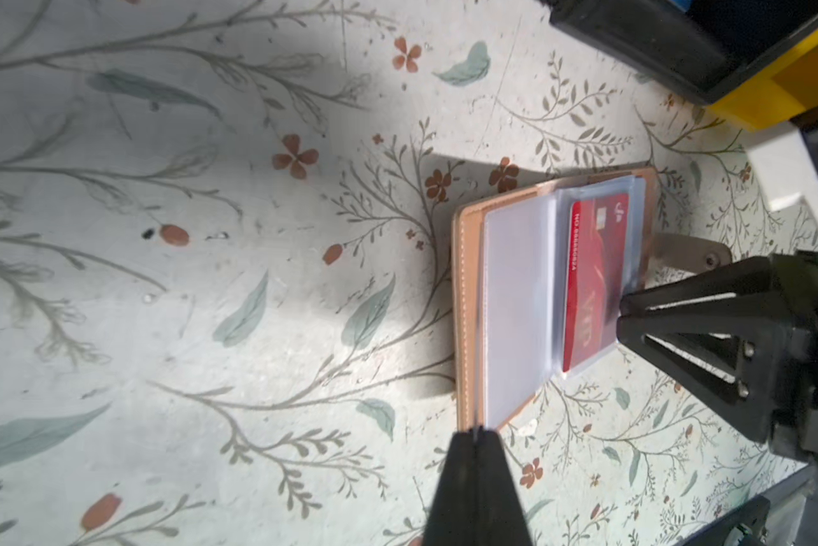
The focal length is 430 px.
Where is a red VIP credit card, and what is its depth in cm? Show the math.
Pixel: (596, 217)
Opposite edges: (591, 356), (600, 198)
Apparent size = √((600 - 591)² + (356 - 198)²) = 158 px
True size ≈ 8.6 cm
Distance from the camera = focal length × true size / apparent size = 430 × 8.6 / 158 = 23.4 cm
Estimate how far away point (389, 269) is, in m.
0.173
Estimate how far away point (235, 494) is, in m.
0.154
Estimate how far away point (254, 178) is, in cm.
14.0
